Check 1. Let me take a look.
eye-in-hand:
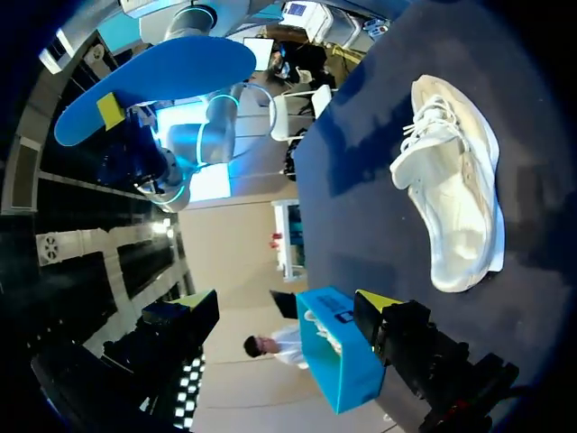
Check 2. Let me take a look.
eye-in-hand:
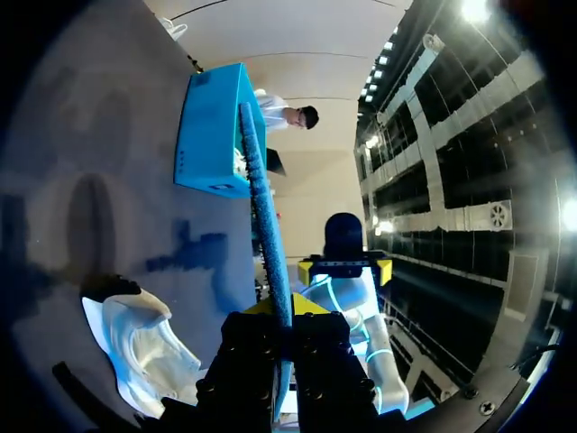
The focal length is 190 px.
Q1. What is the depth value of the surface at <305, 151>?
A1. 2.69 m.

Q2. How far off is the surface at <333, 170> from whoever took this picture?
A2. 2.58 m.

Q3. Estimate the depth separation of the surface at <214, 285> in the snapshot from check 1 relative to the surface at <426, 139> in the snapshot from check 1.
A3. 2.27 m.

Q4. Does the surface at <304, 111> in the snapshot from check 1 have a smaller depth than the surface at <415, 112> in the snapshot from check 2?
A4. Yes.

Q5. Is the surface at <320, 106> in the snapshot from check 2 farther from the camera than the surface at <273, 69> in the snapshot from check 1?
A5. Yes.

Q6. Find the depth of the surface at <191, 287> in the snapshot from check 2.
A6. 0.40 m.

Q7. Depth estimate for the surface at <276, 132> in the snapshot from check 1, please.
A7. 1.47 m.

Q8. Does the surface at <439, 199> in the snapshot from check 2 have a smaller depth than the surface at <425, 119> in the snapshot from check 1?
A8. No.

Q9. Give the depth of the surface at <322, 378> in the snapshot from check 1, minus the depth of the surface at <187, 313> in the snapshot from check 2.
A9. 0.13 m.

